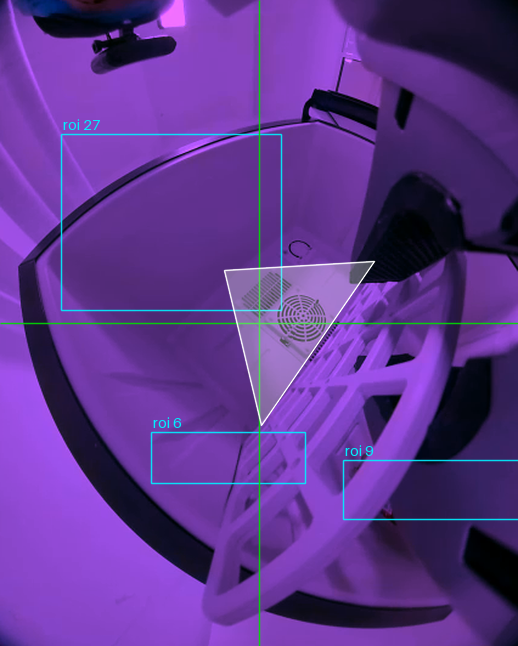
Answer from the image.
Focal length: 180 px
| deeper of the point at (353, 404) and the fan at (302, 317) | the fan at (302, 317) |
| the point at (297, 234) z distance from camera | 35.5 centimeters |
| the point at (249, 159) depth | 16.2 centimeters |
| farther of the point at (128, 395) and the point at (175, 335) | the point at (175, 335) |
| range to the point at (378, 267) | 7.8 centimeters |
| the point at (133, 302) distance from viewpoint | 17.5 centimeters |
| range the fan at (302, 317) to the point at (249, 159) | 22.5 centimeters |
